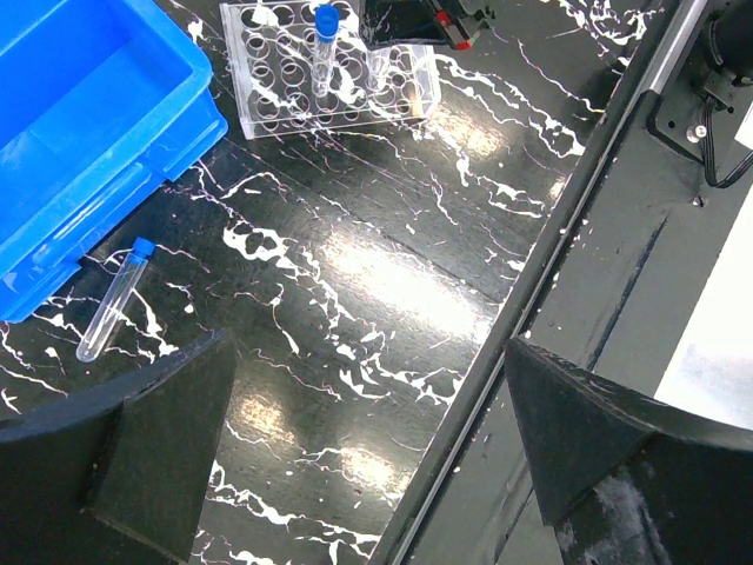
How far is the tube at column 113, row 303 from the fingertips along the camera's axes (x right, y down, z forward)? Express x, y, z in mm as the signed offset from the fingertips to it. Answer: -172, -9, 151
